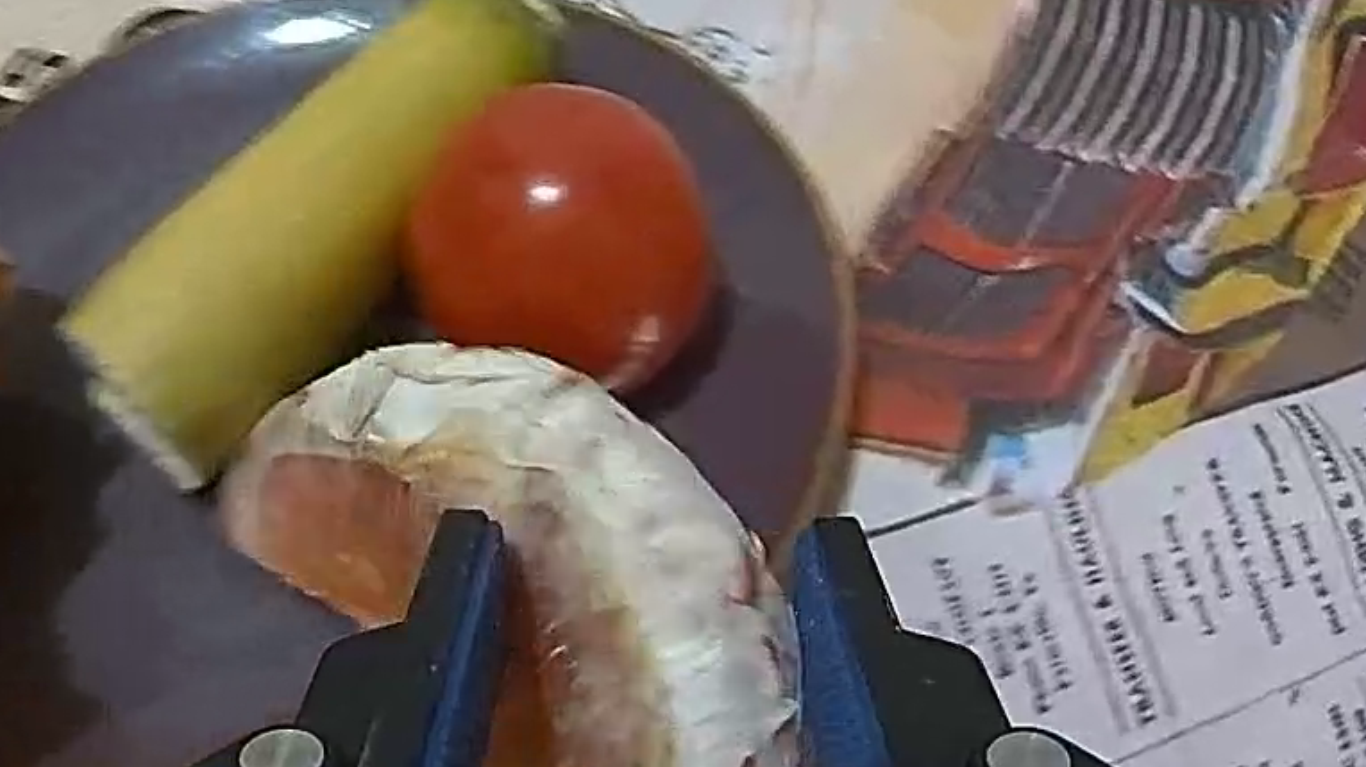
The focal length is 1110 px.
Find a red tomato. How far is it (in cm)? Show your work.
Location: (560, 240)
Edge pixels: (425, 185), (715, 272)
Size in pixels = sqrt((715 - 425)^2 + (272 - 185)^2) = 303 px
True size: about 4.7 cm
Distance = focal length * true size / size in pixels = 1110 * 4.7 / 303 = 17.2 cm
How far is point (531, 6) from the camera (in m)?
0.210
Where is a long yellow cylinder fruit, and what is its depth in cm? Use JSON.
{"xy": [252, 288], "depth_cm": 16.3}
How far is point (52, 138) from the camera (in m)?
0.219
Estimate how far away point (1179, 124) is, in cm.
20.6
